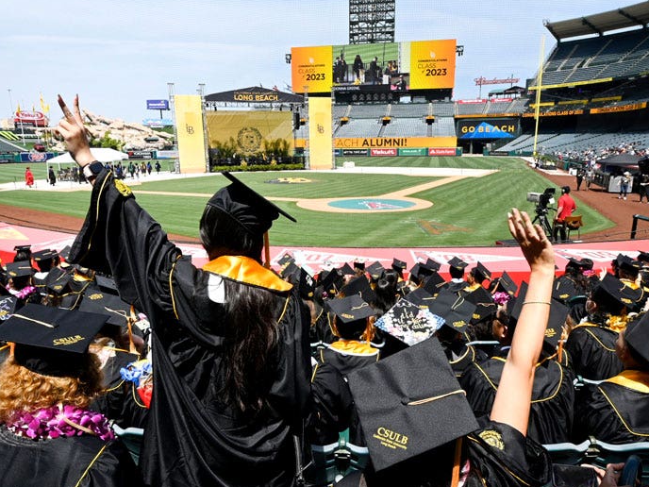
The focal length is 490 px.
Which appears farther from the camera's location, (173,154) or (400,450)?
(173,154)

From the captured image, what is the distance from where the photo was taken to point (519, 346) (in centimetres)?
203

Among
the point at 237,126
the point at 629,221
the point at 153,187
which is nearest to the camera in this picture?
the point at 629,221

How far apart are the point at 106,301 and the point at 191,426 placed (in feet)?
13.6

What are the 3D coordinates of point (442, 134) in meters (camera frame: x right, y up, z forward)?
(17.91, 16.36, 73.69)

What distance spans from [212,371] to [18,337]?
3.14 feet

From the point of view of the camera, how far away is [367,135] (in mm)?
74725

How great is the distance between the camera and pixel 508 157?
2618 inches

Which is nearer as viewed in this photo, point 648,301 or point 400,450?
point 400,450

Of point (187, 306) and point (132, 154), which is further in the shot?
point (132, 154)

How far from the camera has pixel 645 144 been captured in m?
50.3

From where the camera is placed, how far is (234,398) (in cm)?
254

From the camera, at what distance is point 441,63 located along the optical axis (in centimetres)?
7743

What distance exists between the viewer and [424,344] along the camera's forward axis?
202cm

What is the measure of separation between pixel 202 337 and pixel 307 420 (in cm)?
96

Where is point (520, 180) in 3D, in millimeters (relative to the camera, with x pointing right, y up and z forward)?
(14760, 4691, 36586)

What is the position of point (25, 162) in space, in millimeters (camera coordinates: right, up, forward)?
(-40066, 10765, 66330)

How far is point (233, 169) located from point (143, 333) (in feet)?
163

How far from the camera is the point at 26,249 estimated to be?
1096 cm

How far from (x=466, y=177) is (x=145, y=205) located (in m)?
25.3

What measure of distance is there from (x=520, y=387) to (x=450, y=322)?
8.39ft

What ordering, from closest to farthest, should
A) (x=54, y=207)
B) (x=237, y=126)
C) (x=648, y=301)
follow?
1. (x=648, y=301)
2. (x=54, y=207)
3. (x=237, y=126)

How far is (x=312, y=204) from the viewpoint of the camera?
2738cm
